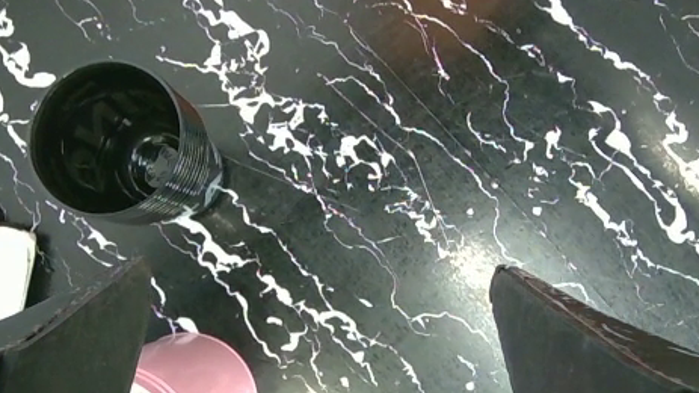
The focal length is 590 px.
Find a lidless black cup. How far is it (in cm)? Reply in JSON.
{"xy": [123, 151], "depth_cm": 40.1}
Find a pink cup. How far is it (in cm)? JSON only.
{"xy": [189, 374], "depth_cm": 34.4}
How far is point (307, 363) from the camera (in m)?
0.43
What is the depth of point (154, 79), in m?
0.32
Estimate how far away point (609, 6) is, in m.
0.45
